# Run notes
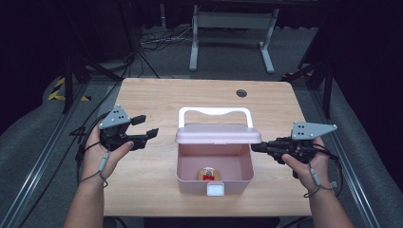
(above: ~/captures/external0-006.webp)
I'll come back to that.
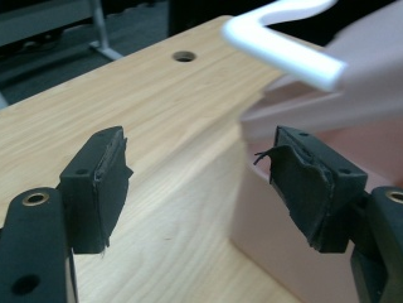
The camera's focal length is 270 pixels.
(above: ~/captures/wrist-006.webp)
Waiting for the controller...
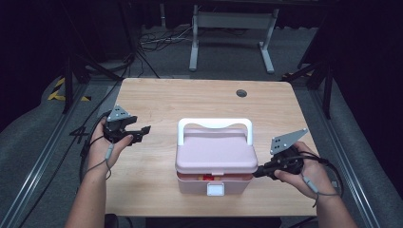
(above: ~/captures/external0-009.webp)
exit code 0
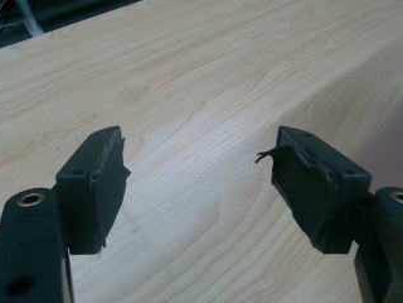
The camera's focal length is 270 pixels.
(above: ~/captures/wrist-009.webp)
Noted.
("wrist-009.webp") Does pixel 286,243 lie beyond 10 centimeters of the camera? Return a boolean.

true

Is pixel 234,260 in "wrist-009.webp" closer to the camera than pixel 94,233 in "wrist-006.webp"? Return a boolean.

false

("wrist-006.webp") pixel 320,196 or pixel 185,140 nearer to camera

pixel 320,196

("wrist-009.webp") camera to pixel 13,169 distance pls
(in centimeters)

24.1

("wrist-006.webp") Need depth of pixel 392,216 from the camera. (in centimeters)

6.5

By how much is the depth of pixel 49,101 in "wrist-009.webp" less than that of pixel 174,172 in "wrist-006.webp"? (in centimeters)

5.9

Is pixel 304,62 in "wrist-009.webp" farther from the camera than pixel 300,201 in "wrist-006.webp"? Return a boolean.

true

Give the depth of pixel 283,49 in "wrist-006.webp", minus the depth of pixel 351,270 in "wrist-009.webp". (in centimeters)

-6.7

